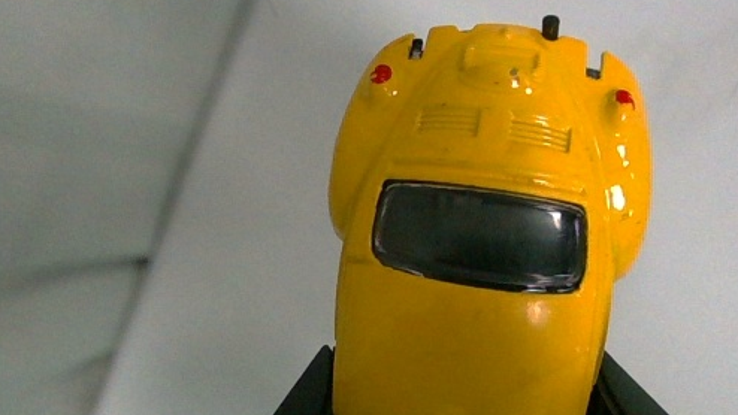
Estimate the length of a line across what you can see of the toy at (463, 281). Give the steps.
Physical span ≈ 3.5 cm
Endpoints: (341, 263), (609, 304)
Apparent span = √((609 − 341)² + (304 − 263)²) = 271 px
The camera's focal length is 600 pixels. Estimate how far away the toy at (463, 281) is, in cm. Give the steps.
Distance = focal length × physical span ÷ apparent span = 600 × 3.5 ÷ 271 = 7.7 cm
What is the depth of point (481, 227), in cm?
7.3
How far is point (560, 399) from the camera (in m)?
0.07
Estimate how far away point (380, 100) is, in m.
0.09
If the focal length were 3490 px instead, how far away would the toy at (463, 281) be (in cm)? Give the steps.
Distance = focal length × physical span ÷ apparent span = 3490 × 3.5 ÷ 271 = 45.1 cm
